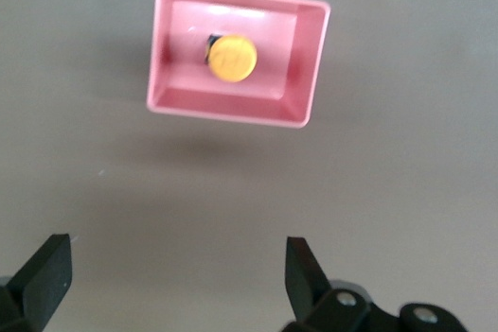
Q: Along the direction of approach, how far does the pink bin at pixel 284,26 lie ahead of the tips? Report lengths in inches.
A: 8.9 in
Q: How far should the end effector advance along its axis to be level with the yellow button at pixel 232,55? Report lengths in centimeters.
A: 14.8 cm
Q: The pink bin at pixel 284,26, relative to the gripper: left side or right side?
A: right
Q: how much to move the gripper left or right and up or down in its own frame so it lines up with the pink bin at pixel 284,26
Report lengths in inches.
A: right 3.7 in; up 4.8 in
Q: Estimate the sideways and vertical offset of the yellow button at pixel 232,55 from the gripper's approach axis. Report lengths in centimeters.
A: right 3.4 cm; up 9.1 cm
